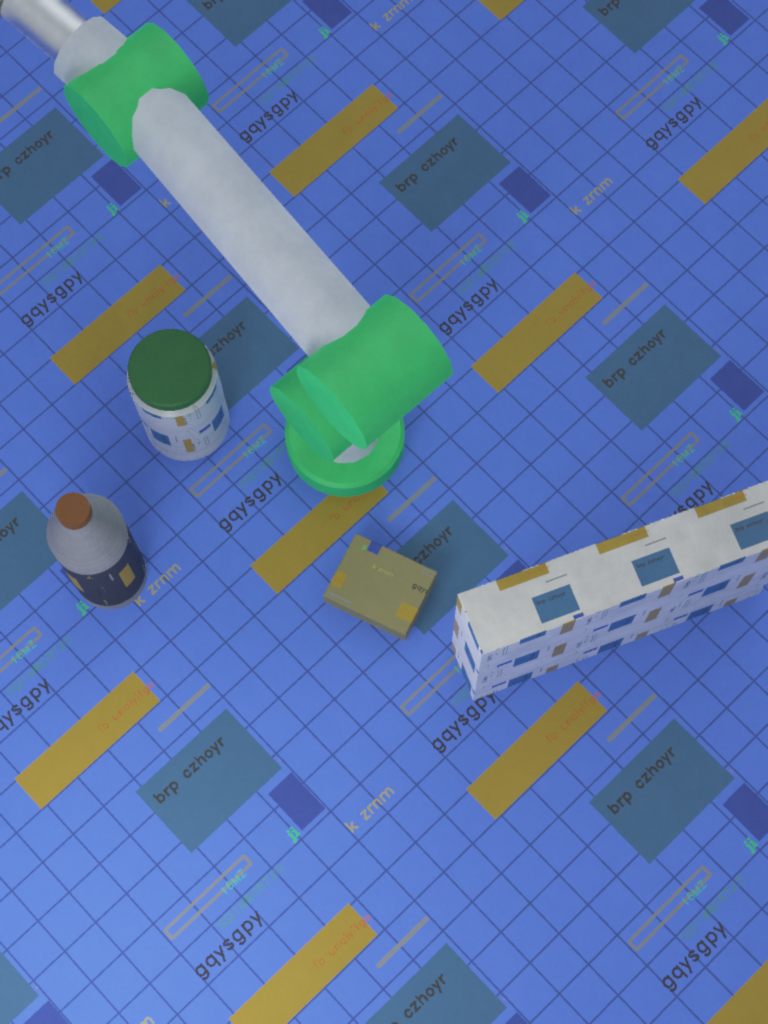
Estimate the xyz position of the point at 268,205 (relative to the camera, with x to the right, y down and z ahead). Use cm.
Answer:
(-9.9, -26.3, 155.4)

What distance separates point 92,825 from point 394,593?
35.6 cm

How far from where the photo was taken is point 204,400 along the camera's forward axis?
166.9 cm

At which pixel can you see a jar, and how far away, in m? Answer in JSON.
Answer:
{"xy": [178, 394], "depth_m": 1.651}

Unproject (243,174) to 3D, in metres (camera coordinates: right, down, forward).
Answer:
(-0.122, -0.293, 1.569)

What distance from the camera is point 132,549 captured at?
1663 millimetres

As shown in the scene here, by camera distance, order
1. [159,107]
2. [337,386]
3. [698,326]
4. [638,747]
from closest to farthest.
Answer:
[337,386] → [159,107] → [638,747] → [698,326]

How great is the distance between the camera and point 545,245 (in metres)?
1.857

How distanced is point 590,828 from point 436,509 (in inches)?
13.43

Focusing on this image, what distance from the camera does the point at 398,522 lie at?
69.78 inches

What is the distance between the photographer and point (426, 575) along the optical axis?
5.670 ft

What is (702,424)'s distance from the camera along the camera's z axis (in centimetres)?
179.9

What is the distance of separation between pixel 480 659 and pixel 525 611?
5.7cm

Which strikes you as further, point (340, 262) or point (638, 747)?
point (340, 262)

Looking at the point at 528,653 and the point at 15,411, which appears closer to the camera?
the point at 528,653

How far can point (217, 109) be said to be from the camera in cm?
190.7

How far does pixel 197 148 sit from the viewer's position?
1577 millimetres

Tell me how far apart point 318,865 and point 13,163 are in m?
0.794
